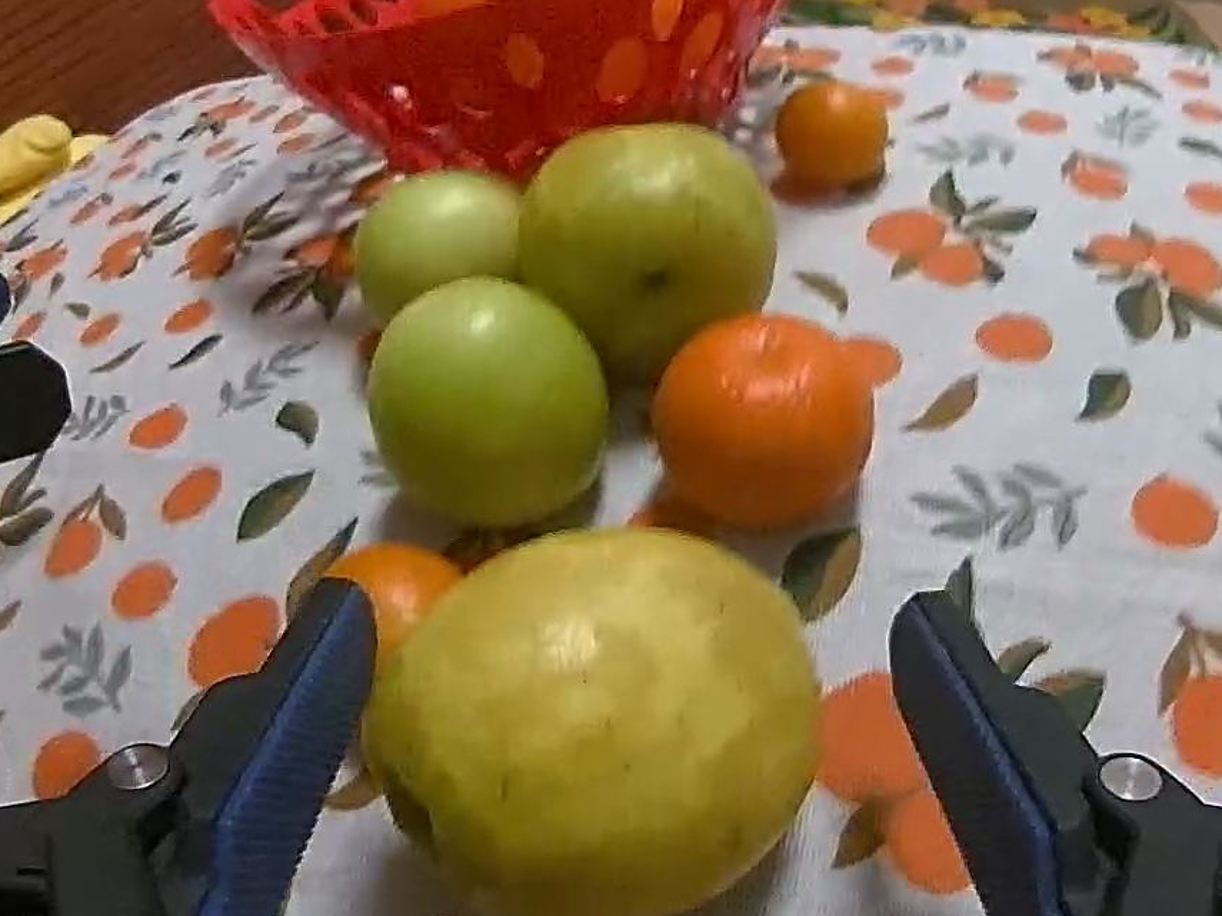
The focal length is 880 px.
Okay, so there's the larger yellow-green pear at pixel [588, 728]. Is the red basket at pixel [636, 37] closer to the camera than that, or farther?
farther
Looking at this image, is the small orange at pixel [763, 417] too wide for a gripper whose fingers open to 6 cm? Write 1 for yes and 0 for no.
0
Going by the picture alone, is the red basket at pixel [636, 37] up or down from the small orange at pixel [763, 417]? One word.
up
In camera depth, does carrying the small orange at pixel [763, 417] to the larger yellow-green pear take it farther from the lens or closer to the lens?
closer
